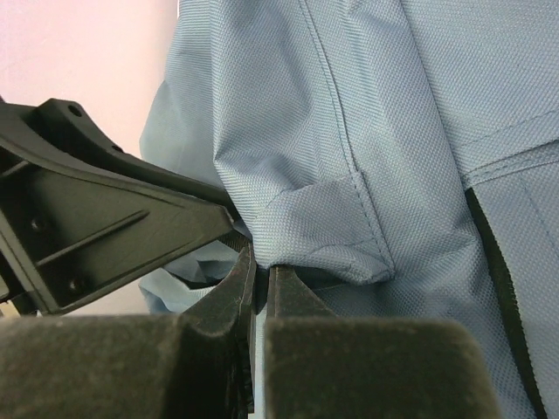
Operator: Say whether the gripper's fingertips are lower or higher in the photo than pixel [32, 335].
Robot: higher
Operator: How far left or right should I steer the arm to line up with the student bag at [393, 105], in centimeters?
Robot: right: 4.4
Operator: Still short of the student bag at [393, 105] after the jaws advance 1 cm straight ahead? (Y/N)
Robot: Y
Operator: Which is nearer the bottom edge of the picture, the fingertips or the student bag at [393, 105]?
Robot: the fingertips
